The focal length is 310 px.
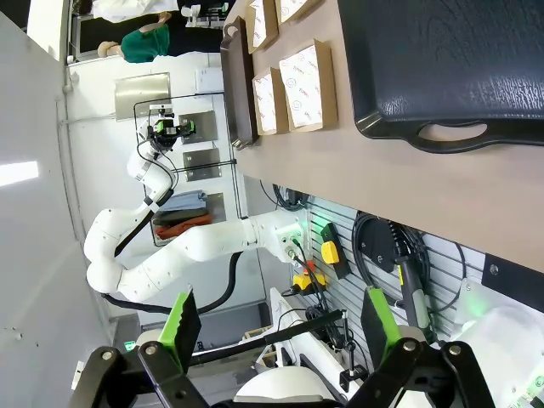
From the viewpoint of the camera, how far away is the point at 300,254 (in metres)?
1.001

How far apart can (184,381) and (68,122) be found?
4.840 m

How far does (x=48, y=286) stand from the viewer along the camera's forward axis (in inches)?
99.63

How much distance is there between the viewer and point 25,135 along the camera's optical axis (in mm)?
2408

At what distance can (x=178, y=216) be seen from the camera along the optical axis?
4.161 metres

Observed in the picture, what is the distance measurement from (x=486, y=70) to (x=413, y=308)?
424 millimetres

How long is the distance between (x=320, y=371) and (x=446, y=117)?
89.6 cm

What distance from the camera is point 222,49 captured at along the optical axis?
38.74 inches

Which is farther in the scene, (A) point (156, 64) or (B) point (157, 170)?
(A) point (156, 64)

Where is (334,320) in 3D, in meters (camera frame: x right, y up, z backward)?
(0.137, -0.257, -0.688)

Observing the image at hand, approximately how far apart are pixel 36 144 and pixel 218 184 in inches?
103.24

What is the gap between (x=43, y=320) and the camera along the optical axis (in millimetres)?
2233

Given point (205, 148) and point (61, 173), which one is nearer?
point (61, 173)

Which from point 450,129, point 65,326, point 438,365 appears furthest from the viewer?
point 65,326

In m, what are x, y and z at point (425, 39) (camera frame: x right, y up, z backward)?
(0.151, 0.173, -0.253)

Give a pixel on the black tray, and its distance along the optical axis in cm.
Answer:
(442, 59), 24.3 cm

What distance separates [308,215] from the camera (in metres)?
0.962

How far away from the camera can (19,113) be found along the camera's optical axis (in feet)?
7.374
